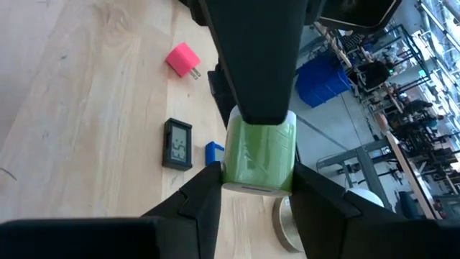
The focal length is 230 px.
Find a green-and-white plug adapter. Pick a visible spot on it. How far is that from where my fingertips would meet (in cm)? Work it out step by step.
Where the fingertips would meet: at (254, 169), depth ≈ 10.9 cm
Green-and-white plug adapter: at (260, 152), depth ≈ 8.3 cm
Forward = object depth - fingertip depth = 8.3 - 10.9 = -2.6 cm
Right of the fingertips ≈ 0.0 cm
Down from the fingertips ≈ -1.0 cm
Total distance = √(forward² + right² + down²) = √((-2.6)² + 0.0² + (-1.0)²) = 2.8 cm
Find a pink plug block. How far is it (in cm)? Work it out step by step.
Pixel: (182, 59)
Edge pixels: (176, 72), (195, 54)
Size in the image = √((195 - 176)² + (72 - 54)²) = 26 px
Physical size ≈ 4.0 cm
Distance from the camera = focal length × physical size / size in the image = 230 × 4.0 / 26 = 35.4 cm
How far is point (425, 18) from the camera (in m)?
4.517
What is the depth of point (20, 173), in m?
0.180
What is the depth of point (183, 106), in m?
0.339
